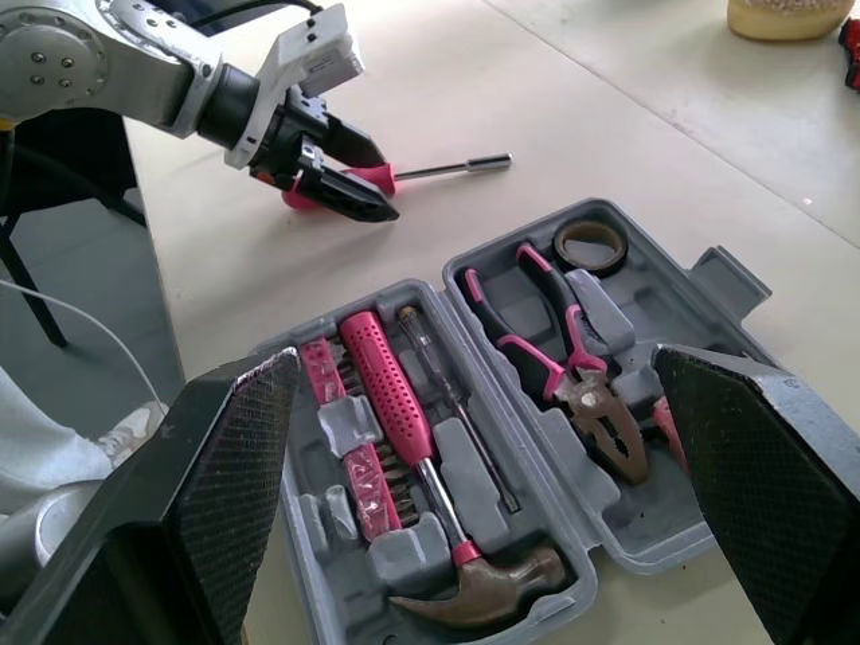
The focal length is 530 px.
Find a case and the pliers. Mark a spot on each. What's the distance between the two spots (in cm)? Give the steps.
Case: at (578, 509), depth ~ 23.2 cm
Pliers: at (574, 386), depth ~ 26.6 cm
Difference across the image ~ 5.1 cm
Depth difference = 26.6 - 23.2 = 3.4 cm
Straight-line distance = sqrt(difference across the image**2 + depth difference**2) = sqrt(5.1**2 + 3.4**2) = 6.1 cm
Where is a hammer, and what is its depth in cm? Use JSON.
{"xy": [491, 594], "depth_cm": 21.8}
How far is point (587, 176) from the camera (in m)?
0.375
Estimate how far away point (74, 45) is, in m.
0.259
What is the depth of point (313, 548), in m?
0.246
